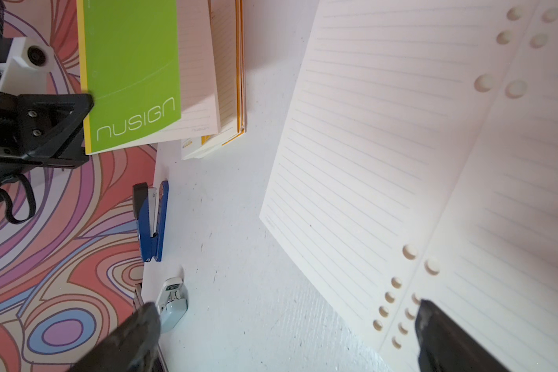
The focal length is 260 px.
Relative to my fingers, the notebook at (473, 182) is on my right.
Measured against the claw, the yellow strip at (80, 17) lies left.
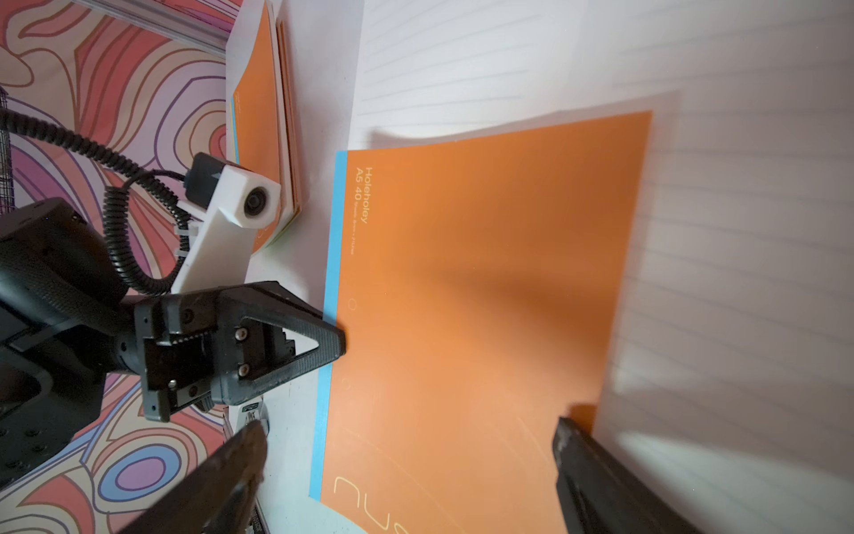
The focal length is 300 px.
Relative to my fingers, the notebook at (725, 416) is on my right.
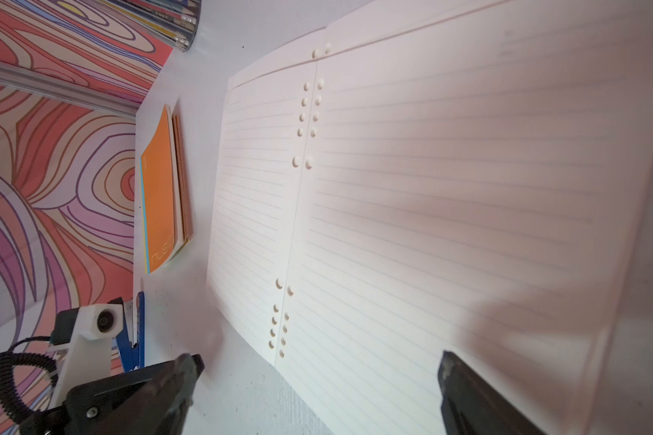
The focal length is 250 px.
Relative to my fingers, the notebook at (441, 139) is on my right.
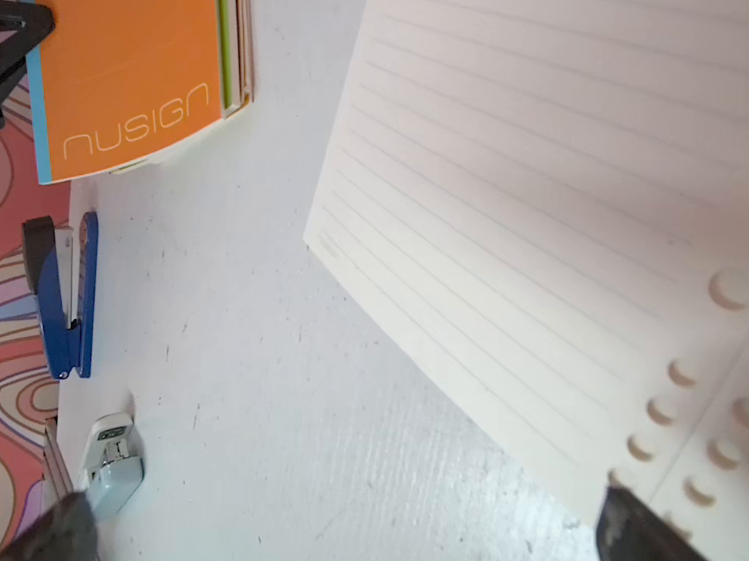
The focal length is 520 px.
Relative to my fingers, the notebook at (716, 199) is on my right.
